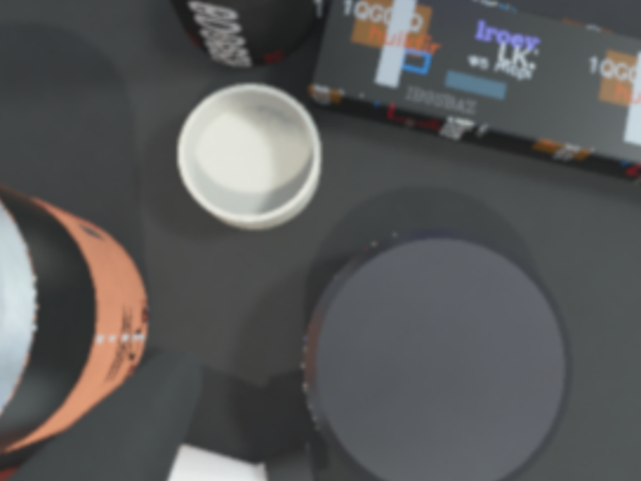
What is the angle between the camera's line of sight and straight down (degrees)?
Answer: 7
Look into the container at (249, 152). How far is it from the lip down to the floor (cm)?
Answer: 1.8
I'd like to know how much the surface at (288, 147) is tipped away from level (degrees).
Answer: 0
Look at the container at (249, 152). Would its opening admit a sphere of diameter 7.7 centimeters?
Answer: No.
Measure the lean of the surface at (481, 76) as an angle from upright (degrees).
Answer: 90
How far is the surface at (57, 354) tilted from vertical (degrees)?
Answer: 0
